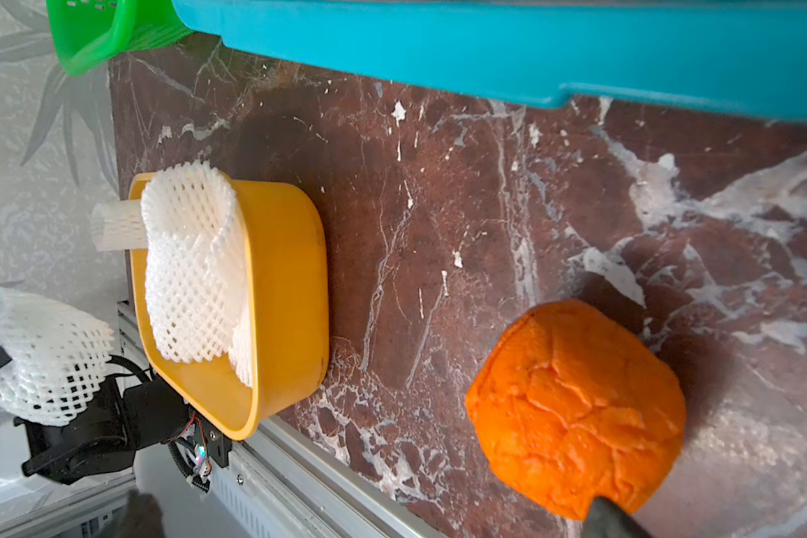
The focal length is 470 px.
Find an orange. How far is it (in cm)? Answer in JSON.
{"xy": [575, 404], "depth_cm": 14.3}
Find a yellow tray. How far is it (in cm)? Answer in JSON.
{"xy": [282, 223], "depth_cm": 28.6}
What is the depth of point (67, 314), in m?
0.355
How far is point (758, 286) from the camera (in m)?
0.148
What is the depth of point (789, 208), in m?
0.140
